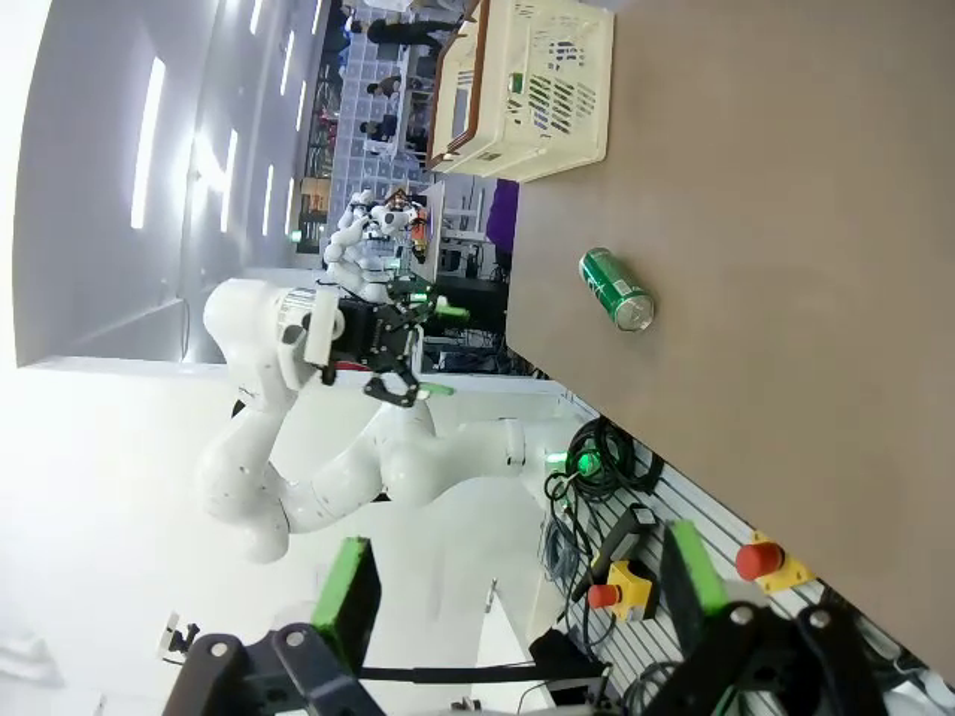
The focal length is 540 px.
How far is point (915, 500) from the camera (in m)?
0.273
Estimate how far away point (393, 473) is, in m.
0.896
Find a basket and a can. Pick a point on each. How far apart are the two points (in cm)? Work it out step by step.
Basket: pixel (531, 82), depth: about 68.2 cm
Can: pixel (615, 290), depth: about 61.4 cm
Gap in the image plane: about 31.9 cm
Depth gap = 68.2 - 61.4 = 6.8 cm
Straight-line distance = sqrt(gap in the image plane^2 + depth gap^2) = sqrt(31.9^2 + 6.8^2) = 32.6 cm
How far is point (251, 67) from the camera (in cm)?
418.8
